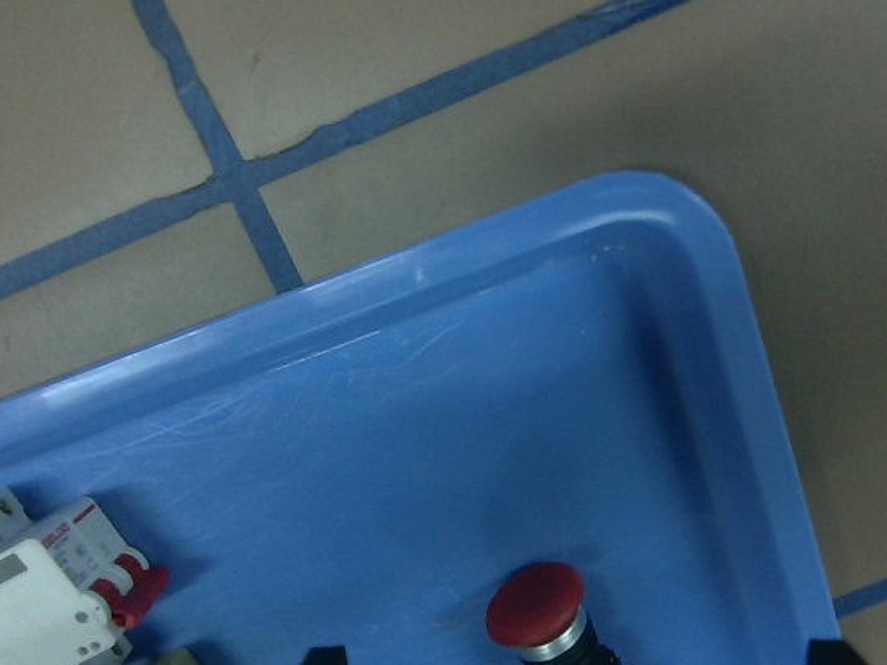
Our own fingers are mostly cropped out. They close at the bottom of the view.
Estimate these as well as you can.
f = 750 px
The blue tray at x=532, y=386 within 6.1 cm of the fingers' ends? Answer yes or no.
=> no
